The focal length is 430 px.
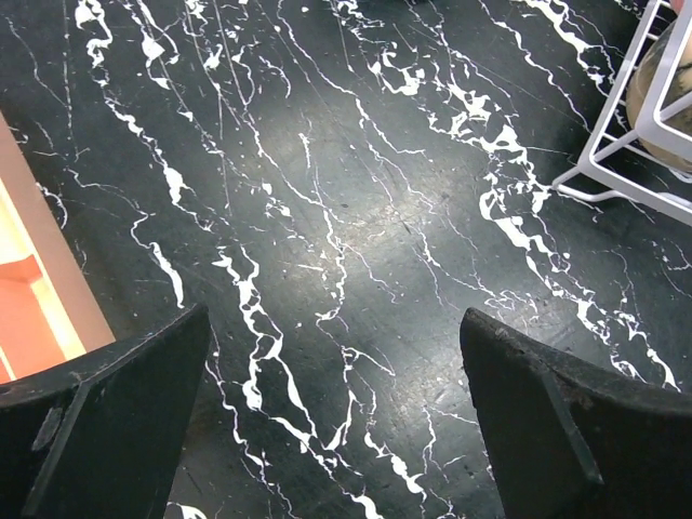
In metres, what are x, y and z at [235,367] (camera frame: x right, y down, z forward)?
(-0.071, 0.072, 0.293)

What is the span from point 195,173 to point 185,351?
214 millimetres

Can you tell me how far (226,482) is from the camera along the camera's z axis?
283 millimetres

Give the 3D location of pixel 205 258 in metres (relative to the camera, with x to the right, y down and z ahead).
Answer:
(-0.094, -0.002, 0.302)

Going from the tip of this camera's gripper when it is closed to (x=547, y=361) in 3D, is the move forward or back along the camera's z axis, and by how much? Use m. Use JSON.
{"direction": "back", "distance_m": 0.056}

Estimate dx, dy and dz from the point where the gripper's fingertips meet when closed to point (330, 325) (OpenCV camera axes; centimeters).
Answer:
(-0.4, 2.6, 14.8)

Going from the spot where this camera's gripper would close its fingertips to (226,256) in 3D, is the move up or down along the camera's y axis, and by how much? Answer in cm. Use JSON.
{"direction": "up", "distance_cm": 2.3}

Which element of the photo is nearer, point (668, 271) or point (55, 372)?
point (55, 372)

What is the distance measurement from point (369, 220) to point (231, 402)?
0.159 m

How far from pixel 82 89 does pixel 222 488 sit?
1.009 feet

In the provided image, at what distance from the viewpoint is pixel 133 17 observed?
0.326 meters

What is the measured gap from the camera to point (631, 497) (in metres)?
0.064

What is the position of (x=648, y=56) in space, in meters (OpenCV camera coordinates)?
(0.187, -0.124, 0.253)

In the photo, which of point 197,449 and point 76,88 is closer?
point 197,449

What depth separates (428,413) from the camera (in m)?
0.290

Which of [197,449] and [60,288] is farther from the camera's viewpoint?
[197,449]

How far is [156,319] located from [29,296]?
0.265 ft

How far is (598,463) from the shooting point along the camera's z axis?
70 millimetres

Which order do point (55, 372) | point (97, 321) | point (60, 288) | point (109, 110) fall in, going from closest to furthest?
point (55, 372), point (60, 288), point (97, 321), point (109, 110)

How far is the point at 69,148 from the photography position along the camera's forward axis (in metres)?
0.312

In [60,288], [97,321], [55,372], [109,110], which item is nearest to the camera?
[55,372]

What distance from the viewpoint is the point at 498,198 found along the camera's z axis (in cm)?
31.0

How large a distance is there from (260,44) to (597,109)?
263 mm

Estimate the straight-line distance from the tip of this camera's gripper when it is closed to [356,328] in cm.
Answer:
15.1

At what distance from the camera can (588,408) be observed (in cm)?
7.2

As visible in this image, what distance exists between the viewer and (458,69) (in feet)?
1.059
